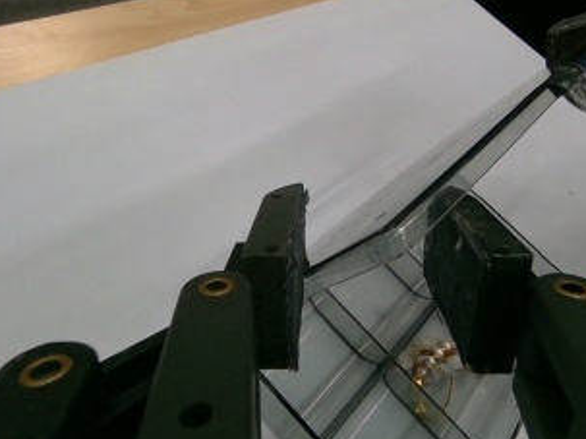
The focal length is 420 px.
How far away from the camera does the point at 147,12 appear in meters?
0.367

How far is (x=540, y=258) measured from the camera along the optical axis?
1.028 feet

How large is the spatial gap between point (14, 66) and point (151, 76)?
91mm

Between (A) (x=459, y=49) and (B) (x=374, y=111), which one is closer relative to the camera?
(B) (x=374, y=111)

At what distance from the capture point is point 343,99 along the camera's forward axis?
34.7cm

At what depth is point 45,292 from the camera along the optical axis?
21.3 cm

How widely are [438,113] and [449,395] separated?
0.245 meters

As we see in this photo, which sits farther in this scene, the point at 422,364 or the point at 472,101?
the point at 472,101

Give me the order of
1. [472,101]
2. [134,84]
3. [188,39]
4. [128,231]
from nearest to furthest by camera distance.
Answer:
[128,231] → [134,84] → [188,39] → [472,101]

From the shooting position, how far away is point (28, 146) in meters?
0.252

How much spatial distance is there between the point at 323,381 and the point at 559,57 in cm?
20.2

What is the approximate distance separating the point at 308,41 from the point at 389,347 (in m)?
0.273

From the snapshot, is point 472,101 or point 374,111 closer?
point 374,111

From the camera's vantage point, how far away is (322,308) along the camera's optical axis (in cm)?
24.3

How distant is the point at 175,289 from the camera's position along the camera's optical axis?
22.9 cm

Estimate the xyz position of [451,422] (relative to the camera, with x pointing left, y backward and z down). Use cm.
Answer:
(-8.7, -22.5, 11.2)

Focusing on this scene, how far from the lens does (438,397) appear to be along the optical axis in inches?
9.17

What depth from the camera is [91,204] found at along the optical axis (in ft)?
0.797

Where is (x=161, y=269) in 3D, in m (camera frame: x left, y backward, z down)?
(0.070, -0.233, 0.027)

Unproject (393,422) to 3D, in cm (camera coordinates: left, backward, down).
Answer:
(-5.4, -21.9, 10.8)

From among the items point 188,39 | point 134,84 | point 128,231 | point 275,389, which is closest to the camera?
point 275,389

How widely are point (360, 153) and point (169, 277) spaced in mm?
169

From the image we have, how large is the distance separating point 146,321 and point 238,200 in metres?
0.092
